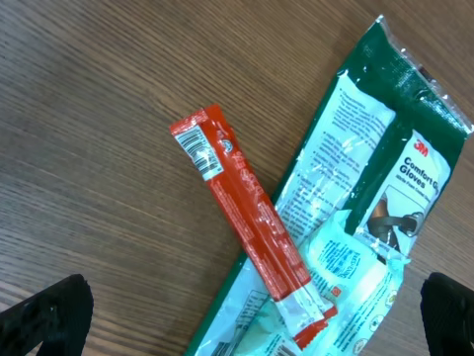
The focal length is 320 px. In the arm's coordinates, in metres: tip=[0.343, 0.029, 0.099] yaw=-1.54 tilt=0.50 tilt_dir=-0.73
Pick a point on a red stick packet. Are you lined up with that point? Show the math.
Red stick packet: pixel (203, 134)
Where the gripper would land: (193, 215)
Gap right in the picture: about 0.007 m
Gap up in the picture: about 0.050 m
Picture right, in the arm's axes = (cos(yaw), sin(yaw)) = (cos(-1.54), sin(-1.54)) = (0.031, -1.000)
Picture up, in the arm's axes = (-sin(yaw), cos(yaw)) = (1.000, 0.031)
Move = gap right * picture right + gap up * picture up = 0.007 * (0.031, -1.000) + 0.050 * (1.000, 0.031) = (0.050, -0.005) m
Target = tip + move = (0.343, 0.029) + (0.050, -0.005) = (0.393, 0.024) m
Distance to move = sqrt(0.050^2 + (-0.005)^2) = 0.050 m
Lined up (within 0.02 m)? 0.050 >= 0.02, so no
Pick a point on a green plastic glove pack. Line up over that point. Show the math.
Green plastic glove pack: pixel (363, 182)
Where the gripper would land: (193, 215)
Gap right in the picture: about 0.120 m
Gap up in the picture: about 0.018 m
Picture right, in the arm's axes = (cos(yaw), sin(yaw)) = (cos(-1.54), sin(-1.54)) = (0.031, -1.000)
Picture up, in the arm's axes = (-sin(yaw), cos(yaw)) = (1.000, 0.031)
Move = gap right * picture right + gap up * picture up = 0.120 * (0.031, -1.000) + 0.018 * (1.000, 0.031) = (0.022, -0.119) m
Target = tip + move = (0.343, 0.029) + (0.022, -0.119) = (0.365, -0.090) m
Distance to move = sqrt(0.022^2 + (-0.119)^2) = 0.121 m
Lined up before the move (within 0.02 m)? 0.121 >= 0.02, so no
